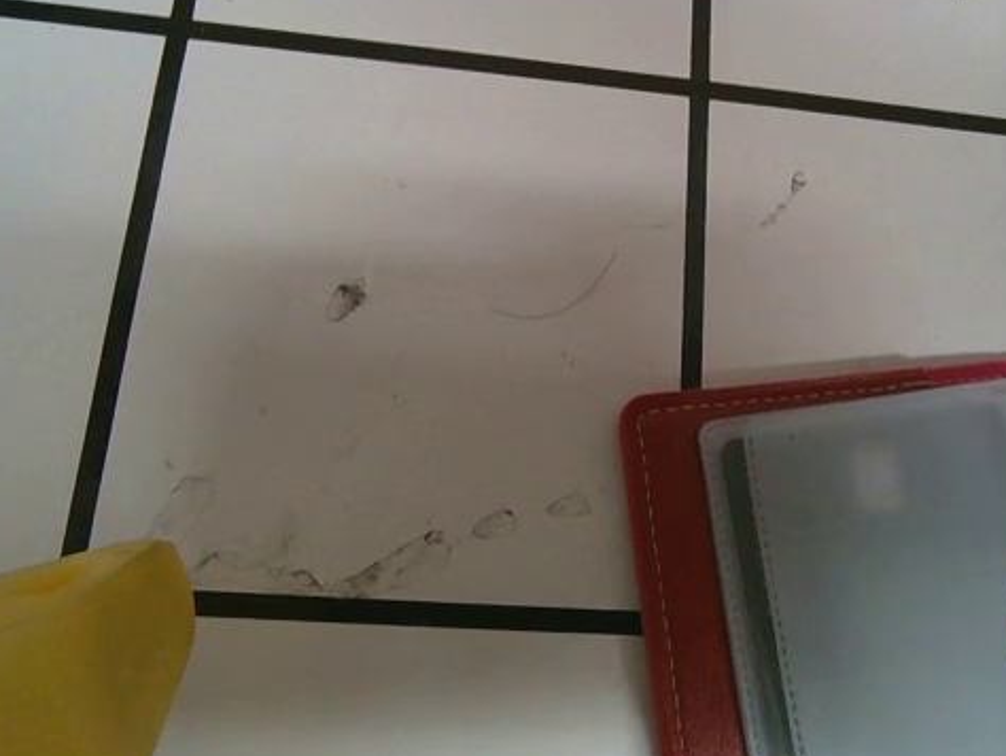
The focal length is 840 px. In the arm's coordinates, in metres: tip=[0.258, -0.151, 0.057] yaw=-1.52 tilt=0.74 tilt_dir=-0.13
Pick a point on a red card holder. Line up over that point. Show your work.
Red card holder: pixel (701, 742)
Going straight down, the gripper lands at: (550, 558)
Error right in the picture ≈ 0.025 m
Error up in the picture ≈ -0.028 m
Picture right, in the arm's axes = (cos(yaw), sin(yaw)) = (cos(-1.52), sin(-1.52)) = (0.051, -0.999)
Picture up, in the arm's axes = (-sin(yaw), cos(yaw)) = (0.999, 0.051)
Move = error right × picture right + error up × picture up = 0.025 × (0.051, -0.999) + (-0.028) × (0.999, 0.051) = (-0.027, -0.026) m
Target = tip + move = (0.258, -0.151) + (-0.027, -0.026) = (0.231, -0.177) m
Length of the move = √((-0.027)² + (-0.026)²) = 0.037 m
Lined up to begin with (within 0.02 m)? 0.037 ≥ 0.02, so no
